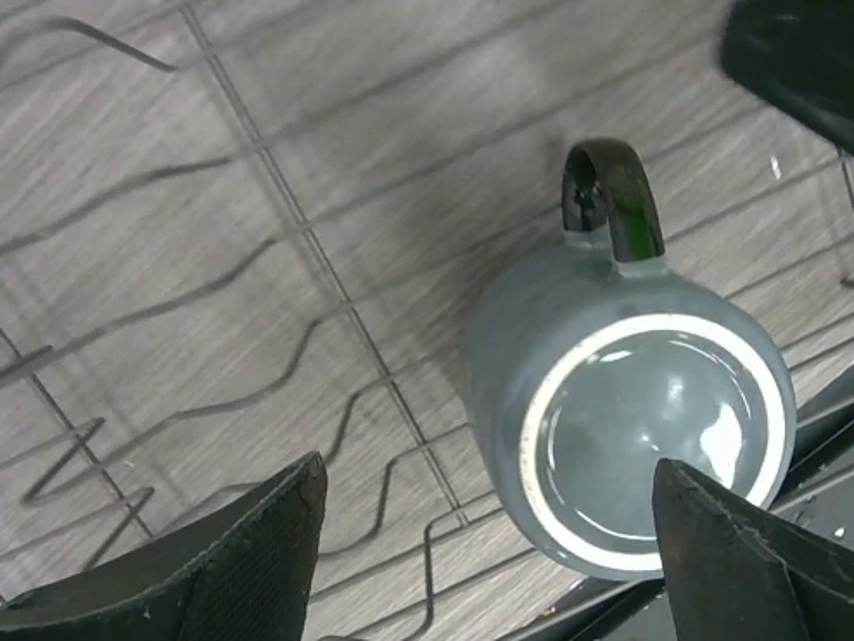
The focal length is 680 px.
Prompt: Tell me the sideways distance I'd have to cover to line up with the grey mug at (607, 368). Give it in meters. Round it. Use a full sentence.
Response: The sideways correction needed to align the end effector with the grey mug at (607, 368) is 0.03 m to the right.

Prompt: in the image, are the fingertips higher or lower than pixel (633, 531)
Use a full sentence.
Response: The fingertips are higher in the image.

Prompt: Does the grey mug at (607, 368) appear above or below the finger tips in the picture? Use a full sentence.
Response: The grey mug at (607, 368) appears above the finger tips in the picture.

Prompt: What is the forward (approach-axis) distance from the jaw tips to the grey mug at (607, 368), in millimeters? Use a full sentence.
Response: Only counting the approach direction, the grey mug at (607, 368) is forward of the fingertip plane by 27 mm.

